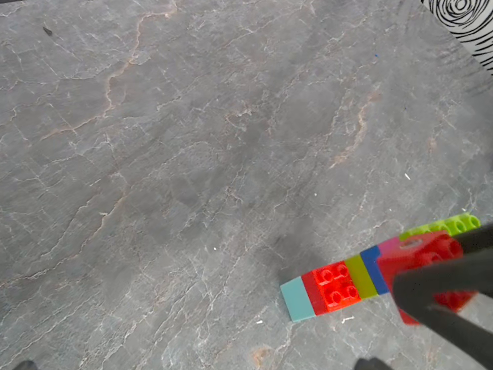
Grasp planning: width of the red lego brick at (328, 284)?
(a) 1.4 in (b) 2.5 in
a
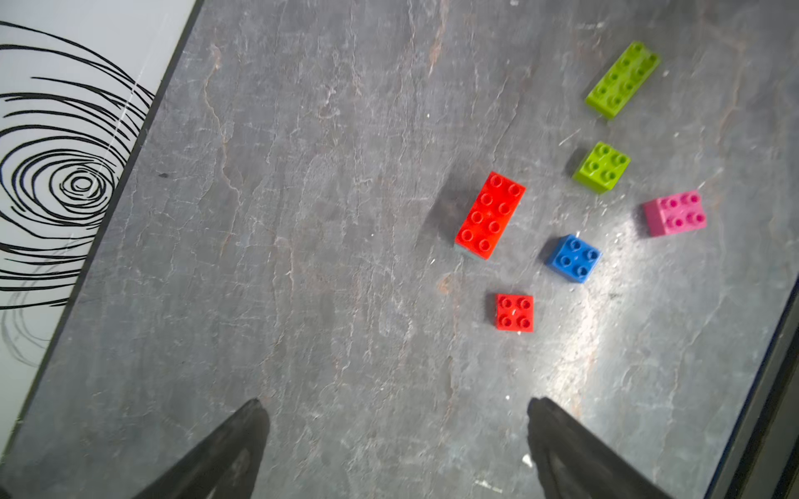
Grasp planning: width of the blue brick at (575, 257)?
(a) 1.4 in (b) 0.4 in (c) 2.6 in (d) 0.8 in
a
